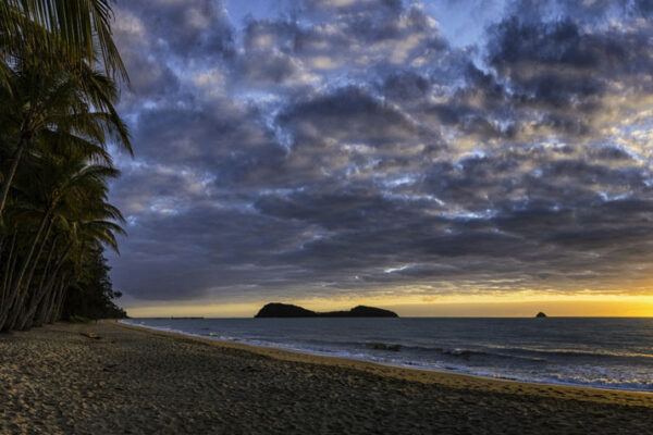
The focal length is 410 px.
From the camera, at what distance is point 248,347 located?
29422mm

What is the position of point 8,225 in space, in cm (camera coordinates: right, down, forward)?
(-1458, 37, 1866)

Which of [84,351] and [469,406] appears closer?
[469,406]

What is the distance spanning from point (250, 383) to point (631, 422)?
8548mm

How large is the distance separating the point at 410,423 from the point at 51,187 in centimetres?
1632

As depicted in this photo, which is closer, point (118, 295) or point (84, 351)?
point (84, 351)

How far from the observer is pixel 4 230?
723 inches

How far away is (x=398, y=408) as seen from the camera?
27.4ft

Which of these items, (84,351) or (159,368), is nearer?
(159,368)

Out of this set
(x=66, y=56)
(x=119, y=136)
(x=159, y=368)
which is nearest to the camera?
(x=66, y=56)

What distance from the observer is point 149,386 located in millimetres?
9680

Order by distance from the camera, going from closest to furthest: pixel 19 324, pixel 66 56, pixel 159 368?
pixel 66 56, pixel 159 368, pixel 19 324

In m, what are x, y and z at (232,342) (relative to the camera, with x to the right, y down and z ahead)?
(-8.66, 11.46, 37.47)

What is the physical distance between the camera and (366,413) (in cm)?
783

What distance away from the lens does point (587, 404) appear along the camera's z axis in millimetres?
10320

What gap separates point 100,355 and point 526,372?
2076 centimetres

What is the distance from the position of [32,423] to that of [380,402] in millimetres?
6234

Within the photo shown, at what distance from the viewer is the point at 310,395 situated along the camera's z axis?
9.46 metres

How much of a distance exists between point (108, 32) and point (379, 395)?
899cm

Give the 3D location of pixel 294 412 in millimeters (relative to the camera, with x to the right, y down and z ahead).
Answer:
(-615, 3743, 7805)

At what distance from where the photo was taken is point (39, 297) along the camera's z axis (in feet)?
81.1

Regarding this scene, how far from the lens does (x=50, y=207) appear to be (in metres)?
17.1

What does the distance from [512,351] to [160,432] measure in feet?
121
